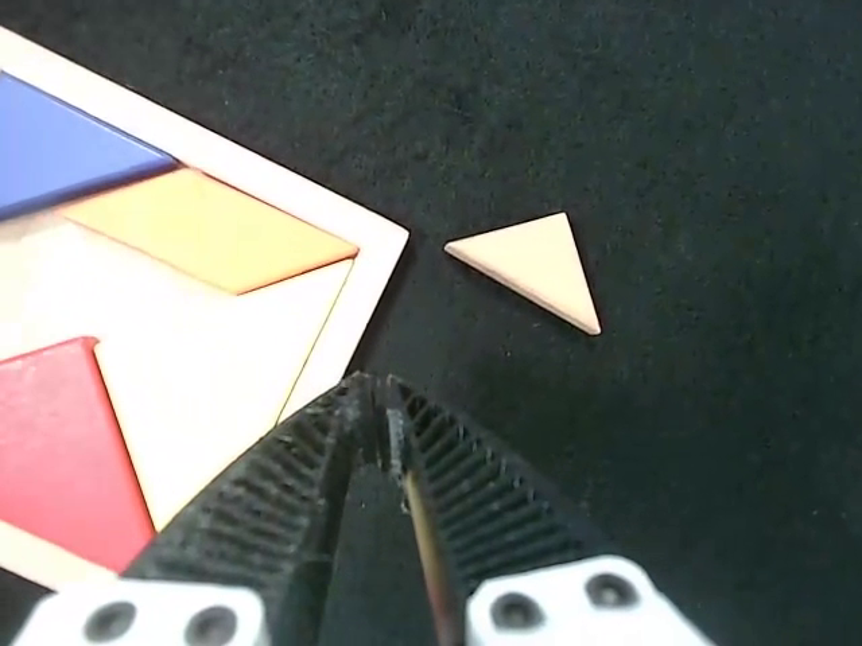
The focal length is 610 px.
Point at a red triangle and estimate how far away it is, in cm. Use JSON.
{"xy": [70, 491], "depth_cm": 15.8}
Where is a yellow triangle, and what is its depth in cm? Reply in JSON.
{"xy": [531, 256], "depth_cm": 17.1}
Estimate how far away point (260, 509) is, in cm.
9.5
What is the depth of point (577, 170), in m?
0.180
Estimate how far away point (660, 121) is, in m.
0.183
